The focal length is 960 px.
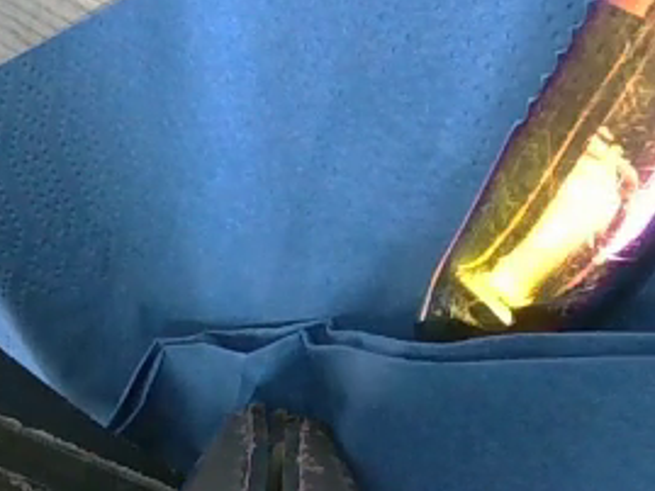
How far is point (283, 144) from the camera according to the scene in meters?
0.129

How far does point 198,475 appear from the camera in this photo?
0.367 ft

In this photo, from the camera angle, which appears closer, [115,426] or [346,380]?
[346,380]

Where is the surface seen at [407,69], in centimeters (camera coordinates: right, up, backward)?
(0.9, 2.0, -11.4)

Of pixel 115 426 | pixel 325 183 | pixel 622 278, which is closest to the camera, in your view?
pixel 622 278

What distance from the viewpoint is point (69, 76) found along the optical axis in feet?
0.483

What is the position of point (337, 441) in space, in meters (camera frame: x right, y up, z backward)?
(0.001, -0.028, -0.134)

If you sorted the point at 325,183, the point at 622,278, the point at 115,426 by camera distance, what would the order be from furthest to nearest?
the point at 115,426 > the point at 325,183 > the point at 622,278

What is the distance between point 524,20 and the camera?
10.4 cm

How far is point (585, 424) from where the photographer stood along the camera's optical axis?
4.28 inches

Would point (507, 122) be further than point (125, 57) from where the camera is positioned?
No

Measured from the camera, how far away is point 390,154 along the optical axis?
0.120m

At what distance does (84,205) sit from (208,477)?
0.208ft

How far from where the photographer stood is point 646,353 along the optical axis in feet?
0.335

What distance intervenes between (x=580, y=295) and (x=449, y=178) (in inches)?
0.84

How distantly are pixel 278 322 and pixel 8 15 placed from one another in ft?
0.210

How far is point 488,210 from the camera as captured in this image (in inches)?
4.40

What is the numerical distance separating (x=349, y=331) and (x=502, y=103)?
0.040 meters

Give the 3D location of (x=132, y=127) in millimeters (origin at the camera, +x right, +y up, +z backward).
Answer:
(-29, 17, -144)

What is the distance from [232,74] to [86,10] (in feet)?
0.090

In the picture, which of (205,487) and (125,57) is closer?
(205,487)

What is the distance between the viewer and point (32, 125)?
157mm

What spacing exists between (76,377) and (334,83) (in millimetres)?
80
